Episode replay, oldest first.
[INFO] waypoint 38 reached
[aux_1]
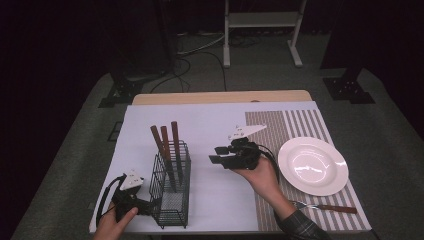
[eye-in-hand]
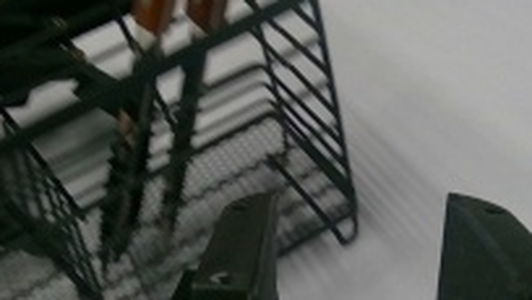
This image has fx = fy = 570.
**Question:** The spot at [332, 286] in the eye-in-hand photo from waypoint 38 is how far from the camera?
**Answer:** Approximately 9.4 inches.

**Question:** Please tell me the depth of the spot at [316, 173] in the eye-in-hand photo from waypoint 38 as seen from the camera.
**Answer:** Approximately 11.2 inches.

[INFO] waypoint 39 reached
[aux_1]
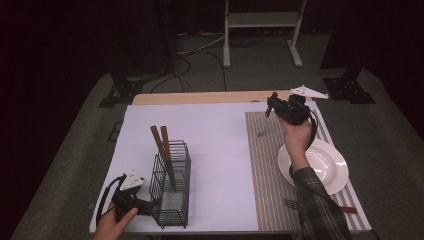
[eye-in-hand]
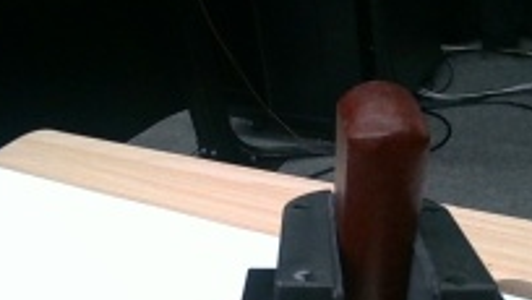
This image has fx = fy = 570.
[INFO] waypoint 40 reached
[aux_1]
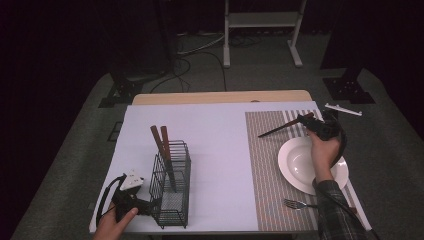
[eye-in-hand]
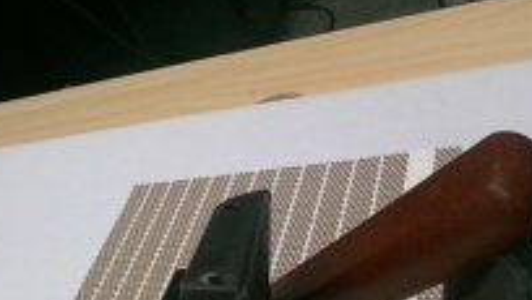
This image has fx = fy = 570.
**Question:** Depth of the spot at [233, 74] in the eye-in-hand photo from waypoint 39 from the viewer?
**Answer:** Approximately 65.1 inches.

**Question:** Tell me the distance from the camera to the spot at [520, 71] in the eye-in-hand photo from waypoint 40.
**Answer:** Approximately 9.9 inches.

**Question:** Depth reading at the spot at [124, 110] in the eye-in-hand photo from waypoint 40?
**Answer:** Approximately 16.8 inches.

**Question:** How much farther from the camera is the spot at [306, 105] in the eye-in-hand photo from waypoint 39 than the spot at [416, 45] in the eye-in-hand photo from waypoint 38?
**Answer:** 51.5 inches.

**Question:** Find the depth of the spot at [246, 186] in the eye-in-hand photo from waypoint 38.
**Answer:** Approximately 11.5 inches.

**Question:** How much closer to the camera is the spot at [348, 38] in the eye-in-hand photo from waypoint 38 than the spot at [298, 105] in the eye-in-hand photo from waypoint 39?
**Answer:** 50.9 inches.

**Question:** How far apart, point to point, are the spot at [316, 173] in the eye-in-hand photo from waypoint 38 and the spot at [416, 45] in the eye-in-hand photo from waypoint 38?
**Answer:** Approximately 4.4 inches.

